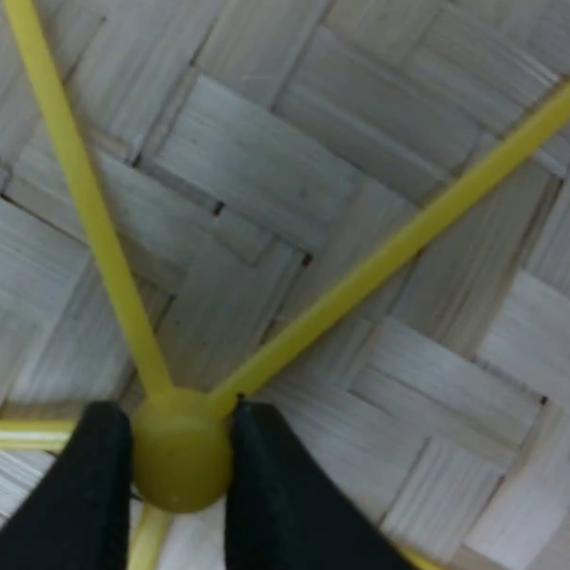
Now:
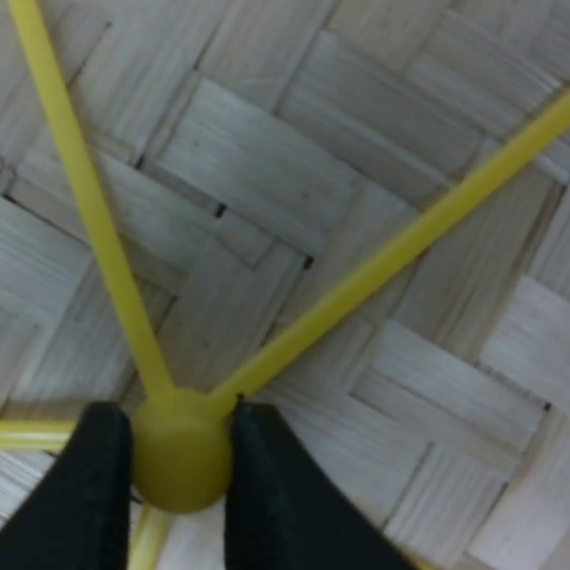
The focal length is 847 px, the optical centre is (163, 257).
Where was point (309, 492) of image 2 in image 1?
on the gripper
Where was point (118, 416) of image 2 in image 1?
on the gripper
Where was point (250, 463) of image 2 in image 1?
on the gripper
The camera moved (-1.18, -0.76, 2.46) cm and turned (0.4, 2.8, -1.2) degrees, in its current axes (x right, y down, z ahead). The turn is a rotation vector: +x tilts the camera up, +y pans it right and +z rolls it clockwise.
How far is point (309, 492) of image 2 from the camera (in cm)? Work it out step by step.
Same point in image 1: it moves with the camera, so can't triangulate
Depth ≈ 9.1 cm
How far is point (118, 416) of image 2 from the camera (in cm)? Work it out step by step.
Same point in image 1: it moves with the camera, so can't triangulate
Depth ≈ 11.1 cm
